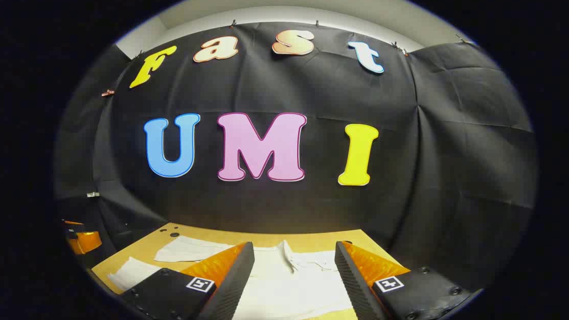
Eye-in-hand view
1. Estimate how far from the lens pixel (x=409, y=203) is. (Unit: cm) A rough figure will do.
70 cm.
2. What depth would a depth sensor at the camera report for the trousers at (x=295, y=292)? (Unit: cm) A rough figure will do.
29 cm.
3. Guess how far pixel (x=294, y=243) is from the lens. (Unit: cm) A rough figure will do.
61 cm.
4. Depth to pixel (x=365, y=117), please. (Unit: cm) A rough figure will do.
64 cm.
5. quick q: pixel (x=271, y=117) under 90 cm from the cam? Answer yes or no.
Yes.
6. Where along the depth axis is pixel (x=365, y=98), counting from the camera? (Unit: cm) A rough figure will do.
64 cm.
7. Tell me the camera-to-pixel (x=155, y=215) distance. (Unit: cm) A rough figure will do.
62 cm.
